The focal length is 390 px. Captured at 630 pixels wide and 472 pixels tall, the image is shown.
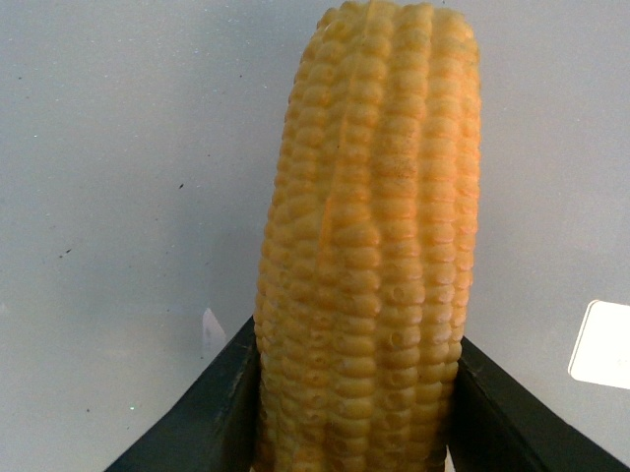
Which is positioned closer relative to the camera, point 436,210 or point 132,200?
point 436,210

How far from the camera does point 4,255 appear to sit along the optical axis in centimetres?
11.6

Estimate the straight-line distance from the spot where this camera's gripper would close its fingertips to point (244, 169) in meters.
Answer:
0.05

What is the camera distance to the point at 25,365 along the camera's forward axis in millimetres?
120

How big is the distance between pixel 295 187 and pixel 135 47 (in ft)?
0.25

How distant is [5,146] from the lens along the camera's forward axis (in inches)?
4.40

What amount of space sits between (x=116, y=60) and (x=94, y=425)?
0.365 feet

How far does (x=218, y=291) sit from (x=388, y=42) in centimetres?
8.3

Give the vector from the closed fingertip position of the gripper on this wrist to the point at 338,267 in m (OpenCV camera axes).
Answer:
(-0.004, -0.018, -0.036)

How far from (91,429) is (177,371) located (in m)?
0.03

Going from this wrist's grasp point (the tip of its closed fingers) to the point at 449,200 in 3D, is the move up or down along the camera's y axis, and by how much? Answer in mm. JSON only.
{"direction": "up", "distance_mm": 29}

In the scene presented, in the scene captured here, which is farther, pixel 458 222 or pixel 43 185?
pixel 43 185

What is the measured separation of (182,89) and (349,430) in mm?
97

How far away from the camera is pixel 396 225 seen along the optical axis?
0.206 feet

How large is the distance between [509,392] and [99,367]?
114 millimetres

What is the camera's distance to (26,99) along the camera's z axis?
11.0 cm

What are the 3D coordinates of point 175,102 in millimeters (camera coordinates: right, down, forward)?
(-40, -39, 111)

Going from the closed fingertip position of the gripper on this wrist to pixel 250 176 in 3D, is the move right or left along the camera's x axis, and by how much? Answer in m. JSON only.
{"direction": "left", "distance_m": 0.027}

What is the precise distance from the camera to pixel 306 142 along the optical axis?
2.70 inches

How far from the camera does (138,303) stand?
0.389ft

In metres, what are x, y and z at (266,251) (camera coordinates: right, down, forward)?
(-0.009, 0.002, 0.075)

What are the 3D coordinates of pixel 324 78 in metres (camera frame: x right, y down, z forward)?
(0.002, -0.028, 0.068)

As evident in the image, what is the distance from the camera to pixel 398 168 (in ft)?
0.20

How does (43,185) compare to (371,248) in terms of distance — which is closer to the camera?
(371,248)

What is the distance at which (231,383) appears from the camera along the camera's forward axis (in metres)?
0.07
